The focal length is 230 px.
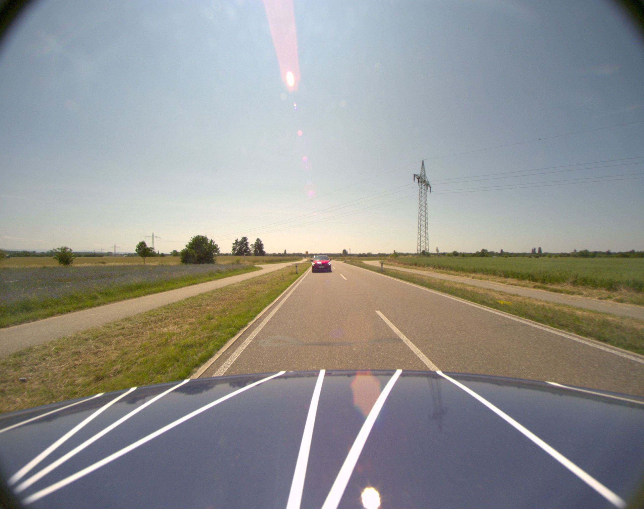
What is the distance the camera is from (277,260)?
70728 millimetres

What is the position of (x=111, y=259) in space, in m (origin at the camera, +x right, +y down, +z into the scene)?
(-50.51, 0.48, 53.86)

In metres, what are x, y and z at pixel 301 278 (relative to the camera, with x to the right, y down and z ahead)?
(-1.60, 1.58, 16.32)

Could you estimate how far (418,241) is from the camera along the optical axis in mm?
63915

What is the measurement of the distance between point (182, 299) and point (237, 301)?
3.05 meters

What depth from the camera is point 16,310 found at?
22.3 ft

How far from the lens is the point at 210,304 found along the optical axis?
8.12 metres

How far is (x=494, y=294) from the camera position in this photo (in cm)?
937

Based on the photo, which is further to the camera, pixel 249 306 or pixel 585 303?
pixel 585 303

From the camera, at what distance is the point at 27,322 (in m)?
6.35

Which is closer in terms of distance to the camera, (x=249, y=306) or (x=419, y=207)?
(x=249, y=306)

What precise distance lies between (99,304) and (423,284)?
45.8ft

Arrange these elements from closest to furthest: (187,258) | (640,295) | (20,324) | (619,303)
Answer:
1. (20,324)
2. (619,303)
3. (640,295)
4. (187,258)

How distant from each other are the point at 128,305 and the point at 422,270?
22.6 meters

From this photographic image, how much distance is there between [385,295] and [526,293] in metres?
6.79

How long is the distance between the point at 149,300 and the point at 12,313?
358 centimetres

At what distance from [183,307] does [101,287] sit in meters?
5.55

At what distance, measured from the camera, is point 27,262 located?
46.5m

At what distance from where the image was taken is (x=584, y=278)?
10342mm

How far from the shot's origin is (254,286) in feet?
41.3

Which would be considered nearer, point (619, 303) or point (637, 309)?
point (637, 309)

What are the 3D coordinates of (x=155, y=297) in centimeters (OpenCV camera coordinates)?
(-793, 192, 1072)

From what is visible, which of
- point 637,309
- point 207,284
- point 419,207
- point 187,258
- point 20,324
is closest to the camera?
point 20,324
